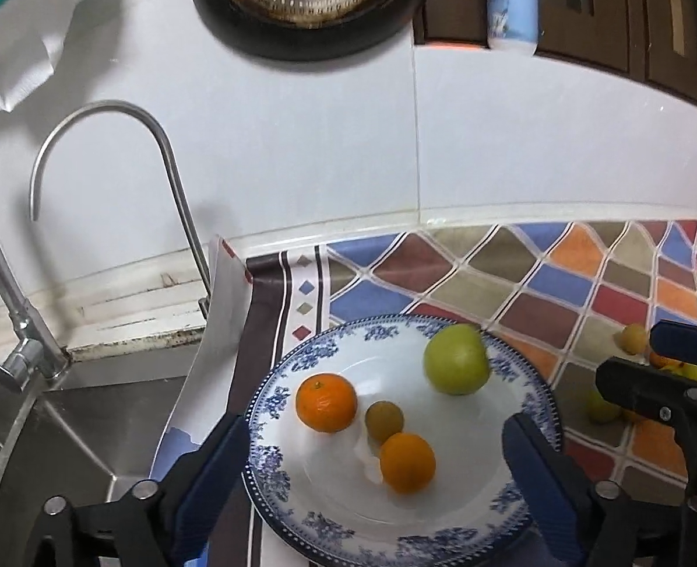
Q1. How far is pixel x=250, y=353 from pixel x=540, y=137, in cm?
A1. approximately 39.9 cm

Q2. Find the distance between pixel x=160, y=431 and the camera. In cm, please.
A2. approximately 27.5 cm

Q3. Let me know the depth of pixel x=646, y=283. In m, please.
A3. approximately 0.336 m

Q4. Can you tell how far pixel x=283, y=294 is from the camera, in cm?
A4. approximately 38.8 cm

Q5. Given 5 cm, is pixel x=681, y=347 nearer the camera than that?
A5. no

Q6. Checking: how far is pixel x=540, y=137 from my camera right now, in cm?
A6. approximately 35.8 cm

